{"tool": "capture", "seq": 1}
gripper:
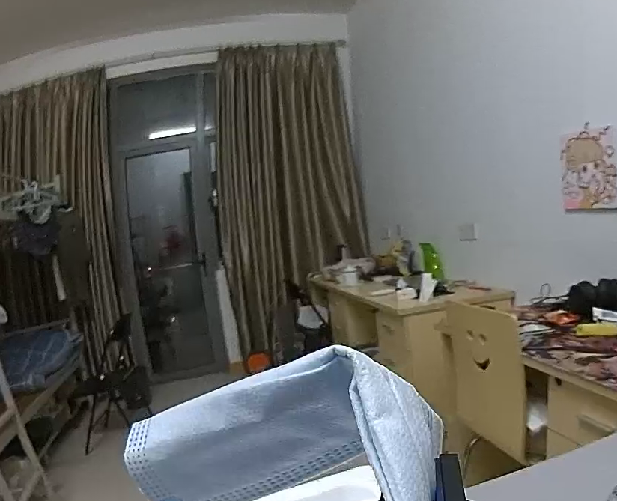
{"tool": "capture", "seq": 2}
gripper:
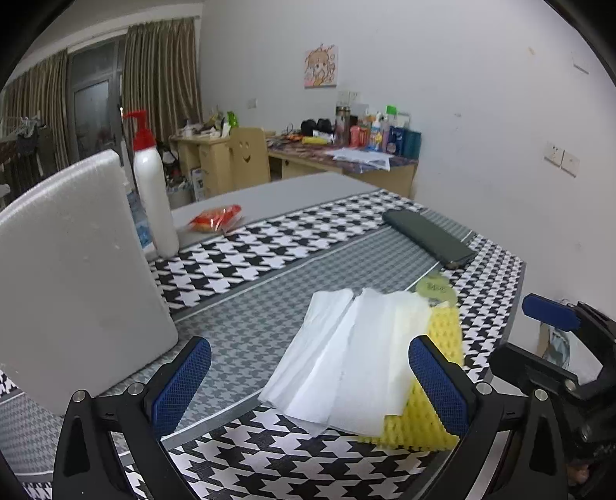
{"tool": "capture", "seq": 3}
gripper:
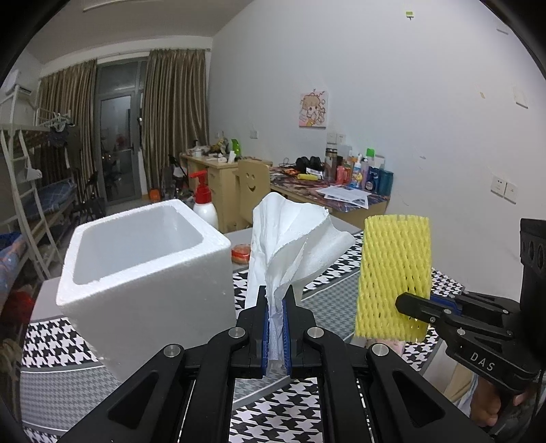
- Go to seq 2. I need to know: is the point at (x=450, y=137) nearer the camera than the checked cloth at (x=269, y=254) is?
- nope
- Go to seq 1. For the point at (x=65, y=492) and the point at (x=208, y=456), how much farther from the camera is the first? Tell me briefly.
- Estimated 1.88 m.
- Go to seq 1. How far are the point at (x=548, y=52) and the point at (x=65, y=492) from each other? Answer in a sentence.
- It's about 3.08 m.
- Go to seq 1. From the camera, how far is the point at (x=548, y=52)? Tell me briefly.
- 1.57 m or so.
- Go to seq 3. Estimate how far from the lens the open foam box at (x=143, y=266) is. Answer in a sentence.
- The camera is 0.15 m from the open foam box at (x=143, y=266).
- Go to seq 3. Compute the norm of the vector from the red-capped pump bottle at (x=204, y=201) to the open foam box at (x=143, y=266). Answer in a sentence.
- I'd say 0.20 m.
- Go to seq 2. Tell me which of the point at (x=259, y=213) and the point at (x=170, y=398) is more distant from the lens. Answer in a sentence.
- It would be the point at (x=259, y=213).
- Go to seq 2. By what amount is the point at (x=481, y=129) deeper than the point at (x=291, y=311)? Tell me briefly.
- Estimated 0.52 m.
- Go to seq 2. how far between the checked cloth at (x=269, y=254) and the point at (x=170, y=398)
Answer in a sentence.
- It's about 0.24 m.
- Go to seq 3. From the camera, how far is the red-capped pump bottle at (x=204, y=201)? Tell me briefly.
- 0.33 m or so.
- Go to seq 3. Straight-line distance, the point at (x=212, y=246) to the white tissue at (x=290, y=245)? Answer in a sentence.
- My estimate is 0.09 m.
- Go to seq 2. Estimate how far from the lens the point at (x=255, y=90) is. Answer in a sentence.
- Its depth is about 1.82 m.
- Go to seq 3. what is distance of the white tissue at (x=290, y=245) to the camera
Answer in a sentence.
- I'd say 0.12 m.
